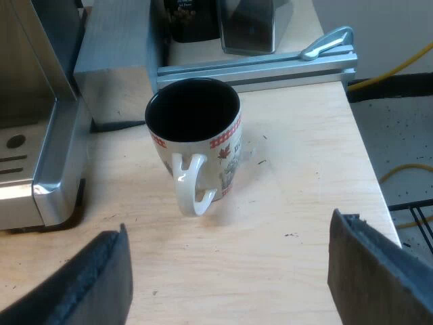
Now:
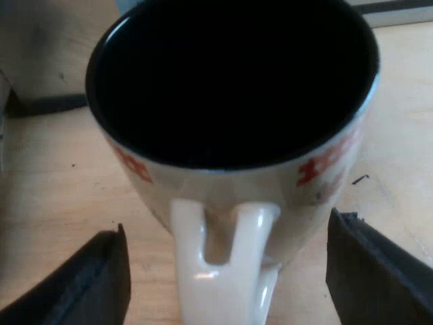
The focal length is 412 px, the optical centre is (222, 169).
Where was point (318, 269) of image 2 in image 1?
[237, 198]
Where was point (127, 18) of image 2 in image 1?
[157, 94]
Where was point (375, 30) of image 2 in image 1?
[286, 87]
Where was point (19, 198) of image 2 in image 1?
[99, 171]
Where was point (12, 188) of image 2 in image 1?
[95, 167]
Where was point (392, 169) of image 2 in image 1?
[277, 157]
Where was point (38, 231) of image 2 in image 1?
[110, 185]
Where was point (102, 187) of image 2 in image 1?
[139, 166]
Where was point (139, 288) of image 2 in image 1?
[158, 207]
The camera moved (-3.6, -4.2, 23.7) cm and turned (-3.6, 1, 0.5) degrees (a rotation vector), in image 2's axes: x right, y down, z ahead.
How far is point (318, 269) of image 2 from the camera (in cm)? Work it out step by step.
In image 1: (237, 198)
Lens distortion: small
With the camera's turn undone = (237, 198) rotated by (3.6, -1, -0.5) degrees = (230, 172)
Parallax in y = 172 - 269 = -97 px
Pixels from centre = 172 - 169 = 3 px
Depth = (focal length · move down - pixels from centre · move ahead) / parallax = (412 · (-4.2) - 3 · 23.7) / (-97) = (-1730.4 - 71.1) / (-97) = -1801.5 / (-97) = 18.6 cm
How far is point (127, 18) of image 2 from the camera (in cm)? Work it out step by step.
In image 1: (157, 94)
Lens distortion: small
With the camera's turn undone = (157, 94) rotated by (3.6, -1, -0.5) degrees = (148, 67)
Parallax in y = 67 - 18 = 49 px
Pixels from centre = 67 - 169 = -102 px
Depth = (focal length · move down - pixels from centre · move ahead) / parallax = (412 · (-4.2) - (-102) · 23.7) / 49 = (-1730.4 - (-2417.4)) / 49 = 687 / 49 = 14.0 cm
